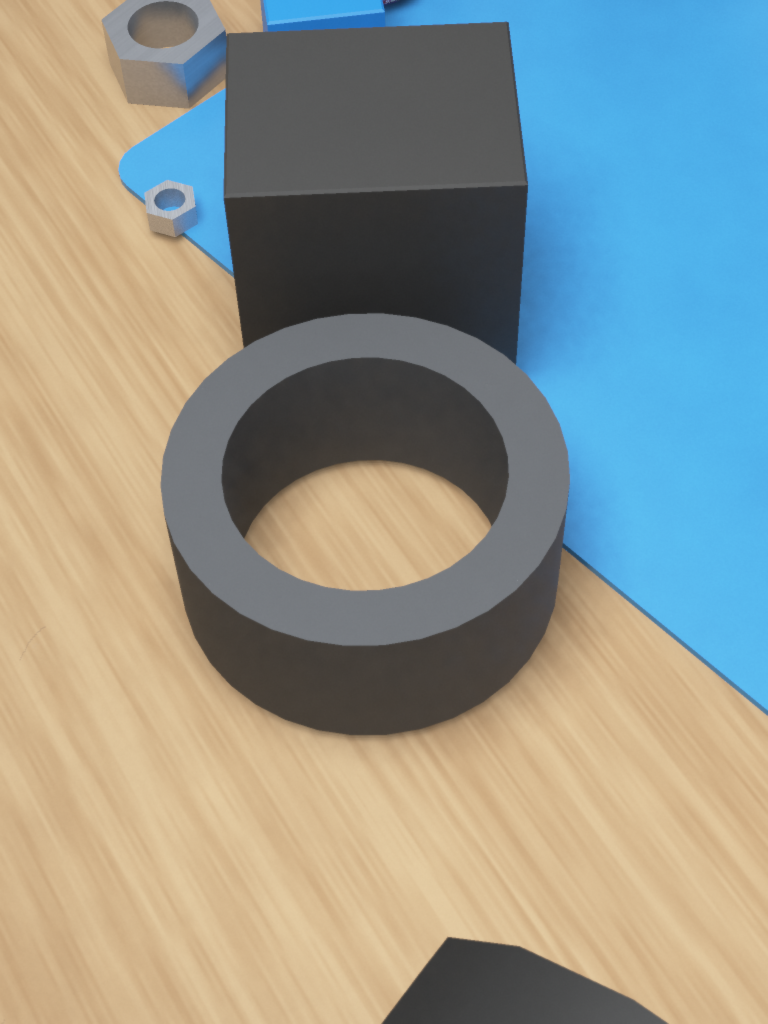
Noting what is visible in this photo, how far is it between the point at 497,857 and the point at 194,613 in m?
0.10

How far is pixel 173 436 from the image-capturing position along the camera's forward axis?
46.5cm

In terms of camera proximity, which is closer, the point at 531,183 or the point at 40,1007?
the point at 40,1007

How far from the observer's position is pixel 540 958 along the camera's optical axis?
0.870 ft

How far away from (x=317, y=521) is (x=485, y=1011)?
0.26m

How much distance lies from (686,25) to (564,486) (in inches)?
9.84

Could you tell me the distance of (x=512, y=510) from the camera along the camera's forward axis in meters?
0.45

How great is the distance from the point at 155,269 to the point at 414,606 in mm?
188

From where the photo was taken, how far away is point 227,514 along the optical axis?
450 millimetres

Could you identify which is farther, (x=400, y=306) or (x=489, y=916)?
(x=400, y=306)

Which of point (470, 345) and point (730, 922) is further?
point (470, 345)

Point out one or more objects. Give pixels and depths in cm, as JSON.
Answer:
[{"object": "nut", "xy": [167, 199], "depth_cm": 57.6}]

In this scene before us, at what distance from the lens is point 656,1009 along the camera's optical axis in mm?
425

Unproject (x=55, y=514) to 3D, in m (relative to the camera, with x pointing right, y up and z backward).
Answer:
(-0.097, -0.001, -0.513)

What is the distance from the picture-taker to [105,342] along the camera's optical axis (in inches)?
21.65

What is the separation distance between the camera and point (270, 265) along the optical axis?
484mm

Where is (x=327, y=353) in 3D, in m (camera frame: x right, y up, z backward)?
(-0.016, 0.044, -0.480)

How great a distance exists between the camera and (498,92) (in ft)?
1.58
